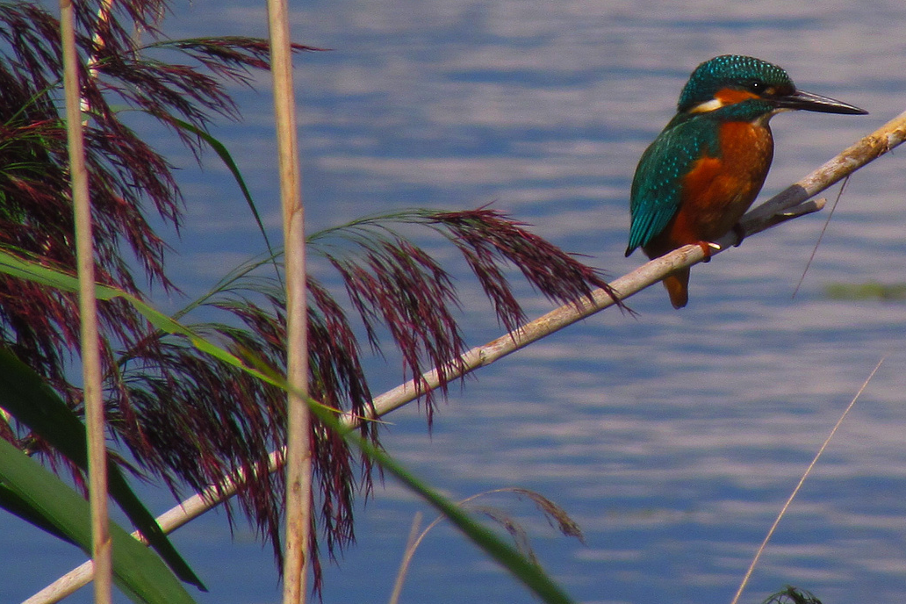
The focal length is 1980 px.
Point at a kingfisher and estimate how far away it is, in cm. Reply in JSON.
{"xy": [714, 156], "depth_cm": 97.5}
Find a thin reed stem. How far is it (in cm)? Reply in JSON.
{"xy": [617, 288], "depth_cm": 73.3}
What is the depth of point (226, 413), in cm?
68.8
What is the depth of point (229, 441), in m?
0.687
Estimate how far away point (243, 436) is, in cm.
68.9
